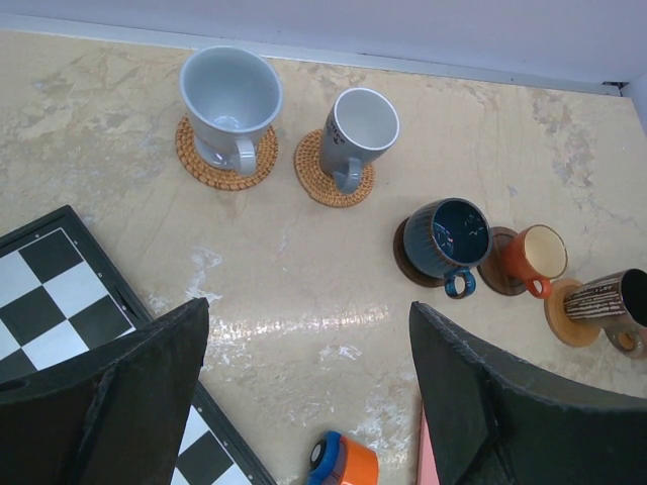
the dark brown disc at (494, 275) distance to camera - 486 millimeters
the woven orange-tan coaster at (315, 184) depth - 444 millimeters
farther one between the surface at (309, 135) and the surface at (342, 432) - the surface at (309, 135)
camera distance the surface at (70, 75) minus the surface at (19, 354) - 94 millimeters
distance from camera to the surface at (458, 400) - 94 millimeters
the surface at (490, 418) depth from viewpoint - 76 millimeters
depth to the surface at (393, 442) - 396 millimeters
